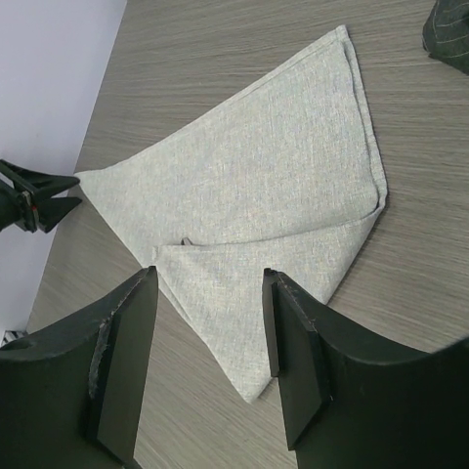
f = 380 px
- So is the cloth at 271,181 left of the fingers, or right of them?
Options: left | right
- right
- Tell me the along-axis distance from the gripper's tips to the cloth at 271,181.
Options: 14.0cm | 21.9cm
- 21.9cm
